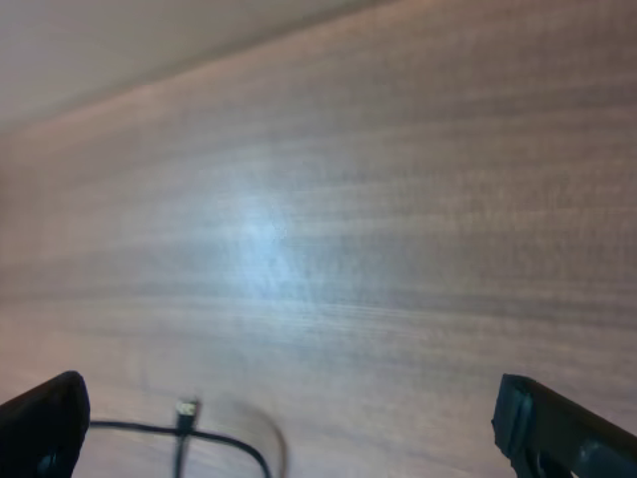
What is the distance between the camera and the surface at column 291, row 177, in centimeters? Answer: 36.1 cm
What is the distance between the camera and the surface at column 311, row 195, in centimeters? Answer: 35.1 cm
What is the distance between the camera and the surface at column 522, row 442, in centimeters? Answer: 8.8 cm
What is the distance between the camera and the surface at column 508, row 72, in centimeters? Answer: 28.4 cm
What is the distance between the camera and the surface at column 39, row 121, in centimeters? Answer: 57.4 cm
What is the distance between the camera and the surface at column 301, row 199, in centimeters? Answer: 35.5 cm
